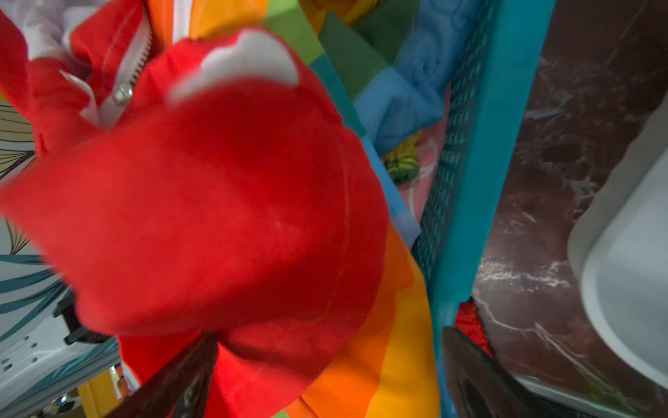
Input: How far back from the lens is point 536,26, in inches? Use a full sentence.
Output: In this image, the depth of point 536,26 is roughly 3.5 inches.
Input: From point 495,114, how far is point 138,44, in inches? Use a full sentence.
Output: A straight line from point 495,114 to point 138,44 would be 7.3 inches long.
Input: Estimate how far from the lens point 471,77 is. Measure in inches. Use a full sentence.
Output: The distance between the lens and point 471,77 is 4.4 inches.
